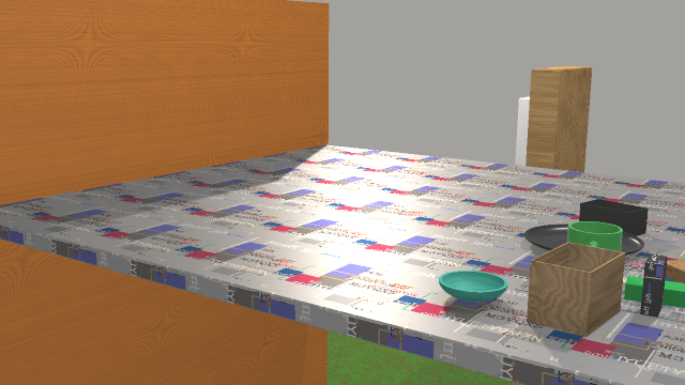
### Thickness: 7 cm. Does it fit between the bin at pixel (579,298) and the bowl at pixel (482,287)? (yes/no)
no

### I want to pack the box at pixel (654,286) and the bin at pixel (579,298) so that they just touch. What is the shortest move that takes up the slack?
2 cm

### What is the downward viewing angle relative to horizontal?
12 degrees

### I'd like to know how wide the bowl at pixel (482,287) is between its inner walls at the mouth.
8 cm

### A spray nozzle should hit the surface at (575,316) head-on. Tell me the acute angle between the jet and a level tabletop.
0 degrees

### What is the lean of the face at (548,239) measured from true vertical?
87 degrees

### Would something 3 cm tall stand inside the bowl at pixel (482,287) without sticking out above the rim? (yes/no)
no

